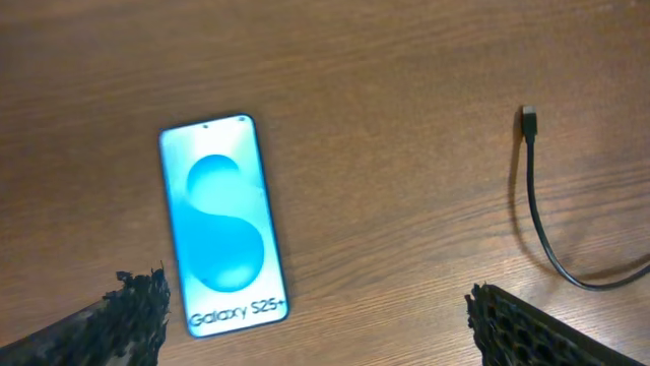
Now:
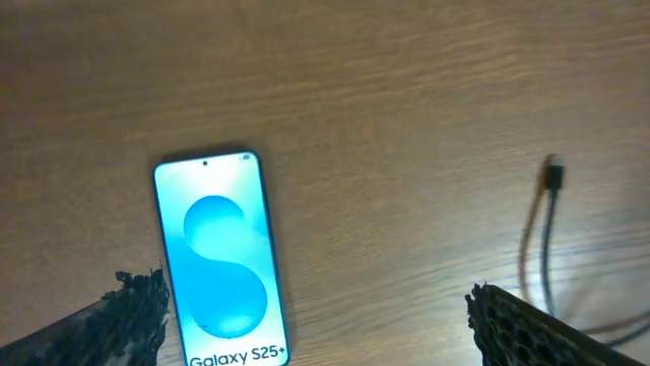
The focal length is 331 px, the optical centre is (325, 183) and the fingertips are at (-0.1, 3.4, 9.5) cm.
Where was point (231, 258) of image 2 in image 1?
[230, 212]
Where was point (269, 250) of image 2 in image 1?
[265, 202]
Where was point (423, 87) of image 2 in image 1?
[397, 55]
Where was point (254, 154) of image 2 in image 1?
[249, 116]
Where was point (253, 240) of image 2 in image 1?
[250, 194]
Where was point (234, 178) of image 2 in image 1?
[231, 138]
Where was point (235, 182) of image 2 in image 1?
[232, 141]
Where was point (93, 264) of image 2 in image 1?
[103, 228]
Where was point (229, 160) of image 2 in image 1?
[226, 122]
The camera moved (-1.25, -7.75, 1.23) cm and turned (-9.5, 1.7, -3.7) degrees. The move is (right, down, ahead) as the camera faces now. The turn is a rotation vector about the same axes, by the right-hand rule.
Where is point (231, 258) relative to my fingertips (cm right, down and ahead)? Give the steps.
Match in image 1: (230, 212)
Lens distortion: small
With the camera's turn undone = (230, 212) rotated by (9.5, -1.7, 3.7) degrees = (219, 150)
Parallax in y = 150 - 258 = -108 px
Pixels from centre = 150 - 183 = -33 px
Depth = (focal length * move down - pixels from centre * move ahead) / parallax = (331 * (-7.75) - (-33) * 1.23) / (-108) = (-2565.25 - (-40.59)) / (-108) = -2524.66 / (-108) = 23.4 cm
Right of the camera = (x - centre x) * depth / focal length = (231 - 325) * 23.4 / 331 = -6.6 cm
Down from the camera = (y - centre y) * depth / focal length = (258 - 183) * 23.4 / 331 = 5.3 cm
Offset = (right, down, depth) - fingertips = (-6.6, 5.3, 23.4) - (-0.1, 3.4, 9.5) = (-6.5, 1.9, 13.9) cm
Is that point where the fingertips would close? no
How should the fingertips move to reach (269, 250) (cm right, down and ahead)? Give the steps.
Match in image 1: (265, 202)
Lens distortion: small
With the camera's turn undone = (265, 202) rotated by (9.5, -1.7, 3.7) degrees = (255, 143)
Parallax in y = 143 - 250 = -107 px
Pixels from centre = 143 - 183 = -40 px
Depth = (focal length * move down - pixels from centre * move ahead) / parallax = (331 * (-7.75) - (-40) * 1.23) / (-107) = (-2565.25 - (-49.2)) / (-107) = -2516.05 / (-107) = 23.5 cm
Right of the camera = (x - centre x) * depth / focal length = (269 - 325) * 23.5 / 331 = -4.0 cm
Down from the camera = (y - centre y) * depth / focal length = (250 - 183) * 23.5 / 331 = 4.8 cm
Offset = (right, down, depth) - fingertips = (-4.0, 4.8, 23.5) - (-0.1, 3.4, 9.5) = (-3.9, 1.4, 14.0) cm
Is that point where the fingertips would close? no
